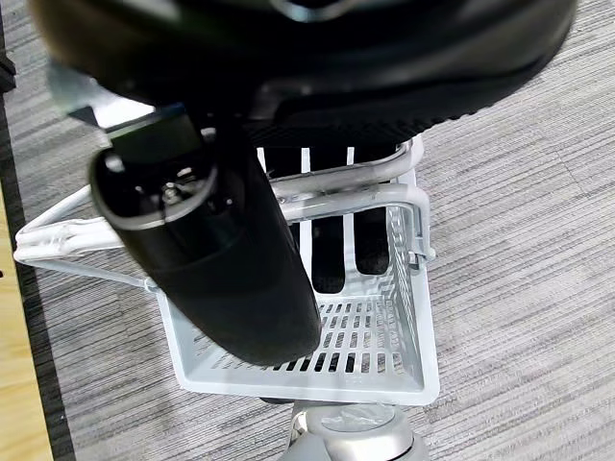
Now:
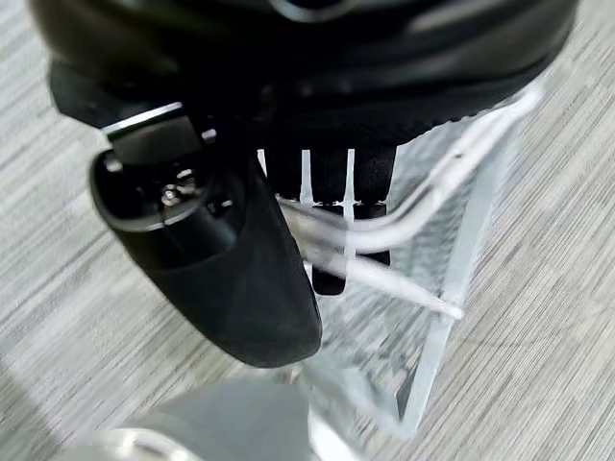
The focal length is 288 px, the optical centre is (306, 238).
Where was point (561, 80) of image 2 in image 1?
out of view
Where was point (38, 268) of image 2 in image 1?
hidden
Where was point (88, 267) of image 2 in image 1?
hidden
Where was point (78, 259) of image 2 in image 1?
hidden
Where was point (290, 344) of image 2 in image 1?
on the gripper
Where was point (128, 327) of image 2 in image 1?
hidden
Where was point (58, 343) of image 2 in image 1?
hidden
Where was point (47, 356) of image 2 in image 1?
hidden
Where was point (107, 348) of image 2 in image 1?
hidden
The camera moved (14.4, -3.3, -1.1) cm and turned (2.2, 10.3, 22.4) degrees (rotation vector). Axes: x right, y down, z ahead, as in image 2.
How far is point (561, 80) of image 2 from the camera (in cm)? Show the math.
Same point in image 1: out of view, so can't triangulate
Depth by eye ~ 71.7 cm
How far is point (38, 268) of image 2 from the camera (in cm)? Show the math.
Same point in image 1: hidden, so can't triangulate
Depth by eye ~ 61.1 cm
